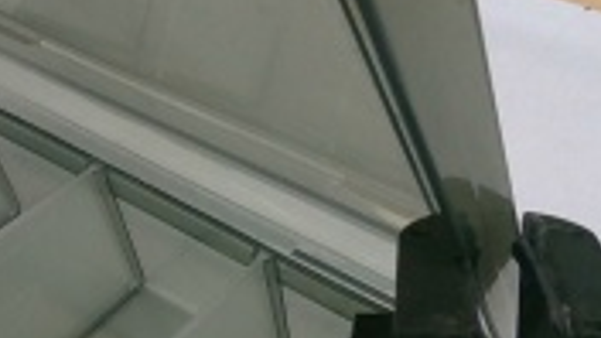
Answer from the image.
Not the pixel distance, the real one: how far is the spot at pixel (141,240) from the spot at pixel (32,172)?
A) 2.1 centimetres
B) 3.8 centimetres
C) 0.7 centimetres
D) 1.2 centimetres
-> B)
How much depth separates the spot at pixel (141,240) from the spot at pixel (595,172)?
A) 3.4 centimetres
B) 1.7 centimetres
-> A)
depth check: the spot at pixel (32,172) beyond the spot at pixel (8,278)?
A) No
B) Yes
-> B)
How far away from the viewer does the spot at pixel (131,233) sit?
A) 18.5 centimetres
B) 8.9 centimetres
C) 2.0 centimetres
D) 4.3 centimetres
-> A)
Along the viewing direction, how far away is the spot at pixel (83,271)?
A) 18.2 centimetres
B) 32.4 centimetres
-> A)
